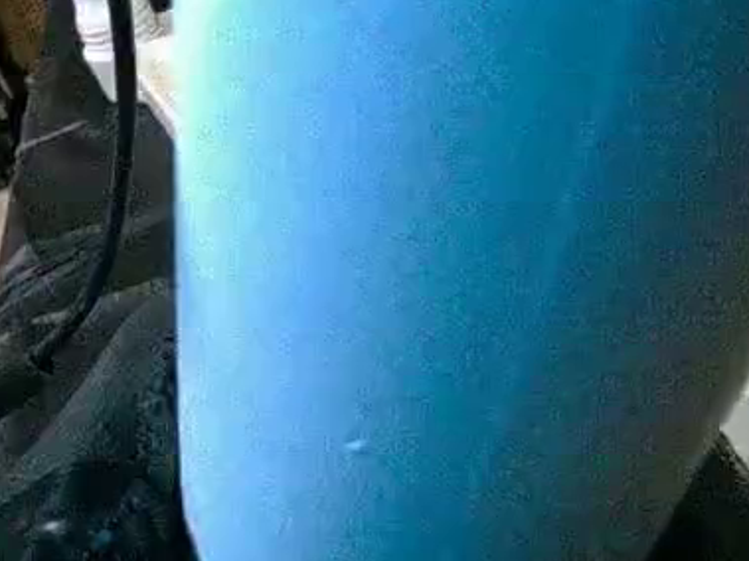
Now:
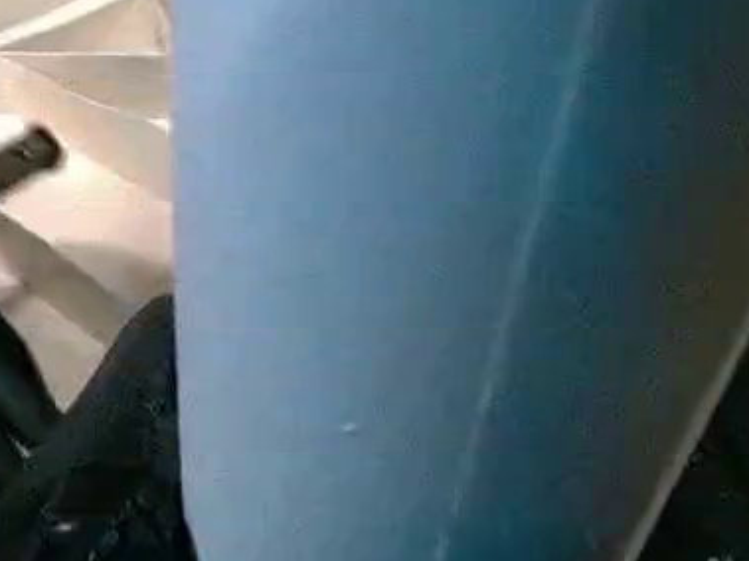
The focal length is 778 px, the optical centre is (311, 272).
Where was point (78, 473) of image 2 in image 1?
on the gripper
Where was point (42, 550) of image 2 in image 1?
on the gripper
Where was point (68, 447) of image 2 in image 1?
on the gripper
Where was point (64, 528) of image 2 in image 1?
on the gripper
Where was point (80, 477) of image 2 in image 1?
on the gripper
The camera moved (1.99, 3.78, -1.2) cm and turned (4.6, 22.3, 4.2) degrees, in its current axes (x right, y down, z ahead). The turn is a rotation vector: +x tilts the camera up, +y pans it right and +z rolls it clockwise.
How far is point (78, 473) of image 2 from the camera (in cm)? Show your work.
Match in image 1: it moves with the camera, so can't triangulate
Estimated depth ≈ 7.0 cm
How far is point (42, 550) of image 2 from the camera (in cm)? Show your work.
Match in image 1: it moves with the camera, so can't triangulate
Estimated depth ≈ 6.2 cm
